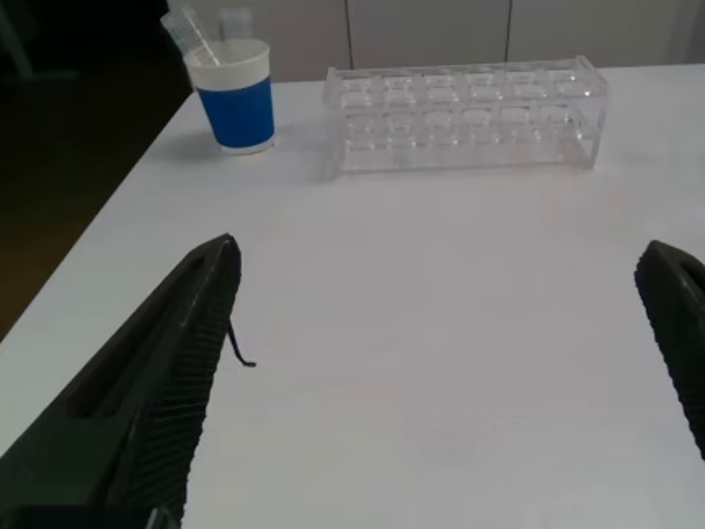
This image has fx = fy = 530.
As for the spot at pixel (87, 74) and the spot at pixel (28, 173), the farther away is the spot at pixel (87, 74).
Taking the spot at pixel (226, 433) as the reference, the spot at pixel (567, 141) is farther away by 16.8cm.
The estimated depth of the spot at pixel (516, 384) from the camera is 29.3cm.
